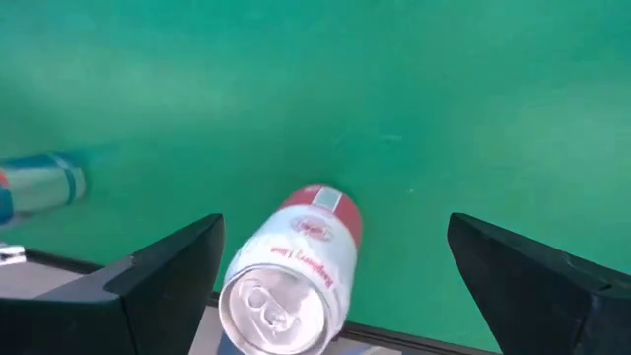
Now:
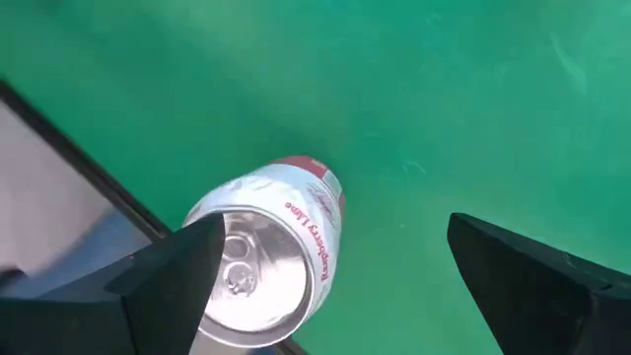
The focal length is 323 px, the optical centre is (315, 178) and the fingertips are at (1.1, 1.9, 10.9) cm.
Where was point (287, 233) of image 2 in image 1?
[282, 270]
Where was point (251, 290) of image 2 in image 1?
[285, 323]
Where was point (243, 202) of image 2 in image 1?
[243, 266]
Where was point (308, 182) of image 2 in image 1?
[293, 218]
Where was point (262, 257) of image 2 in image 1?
[278, 296]
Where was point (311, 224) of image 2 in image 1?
[295, 254]
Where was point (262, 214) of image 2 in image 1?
[258, 268]
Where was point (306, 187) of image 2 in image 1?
[289, 225]
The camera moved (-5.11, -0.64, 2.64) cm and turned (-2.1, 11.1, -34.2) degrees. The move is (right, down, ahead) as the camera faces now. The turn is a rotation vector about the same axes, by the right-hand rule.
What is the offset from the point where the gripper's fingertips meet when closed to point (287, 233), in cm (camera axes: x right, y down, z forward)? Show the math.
Match in image 1: (282, 270)
Lens distortion: small
With the camera's turn undone = (282, 270) rotated by (2.1, -11.1, 34.2) degrees = (175, 208)
Disparity in x = 175 - 287 = -112 px
Pixels from centre = 175 - 315 = -140 px
Depth = (focal length * move right - pixels from centre * move ahead) / disparity = (323 * (-5.11) - (-140) * 2.64) / (-112) = (-1650.53 - (-369.6)) / (-112) = -1280.93 / (-112) = 11.4 cm
Right of the camera = (x - centre x) * depth / focal length = (287 - 315) * 11.4 / 323 = -1.0 cm
Down from the camera = (y - centre y) * depth / focal length = (233 - 178) * 11.4 / 323 = 1.9 cm
Offset = (right, down, depth) - fingertips = (-1.0, 1.9, 11.4) - (1.1, 1.9, 10.9) = (-2.1, 0.0, 0.5) cm
Between the fingers? maybe
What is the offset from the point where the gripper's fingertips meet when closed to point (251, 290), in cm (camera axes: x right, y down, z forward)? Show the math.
Match in image 1: (285, 323)
Lens distortion: small
With the camera's turn undone = (285, 323) rotated by (2.1, -11.1, 34.2) degrees = (146, 256)
Disparity in x = 146 - 251 = -105 px
Pixels from centre = 146 - 315 = -169 px
Depth = (focal length * move right - pixels from centre * move ahead) / disparity = (323 * (-5.11) - (-169) * 2.64) / (-105) = (-1650.53 - (-446.16)) / (-105) = -1204.37 / (-105) = 11.5 cm
Right of the camera = (x - centre x) * depth / focal length = (251 - 315) * 11.5 / 323 = -2.3 cm
Down from the camera = (y - centre y) * depth / focal length = (290 - 178) * 11.5 / 323 = 4.0 cm
Offset = (right, down, depth) - fingertips = (-2.3, 4.0, 11.5) - (1.1, 1.9, 10.9) = (-3.4, 2.1, 0.6) cm
Between the fingers? no
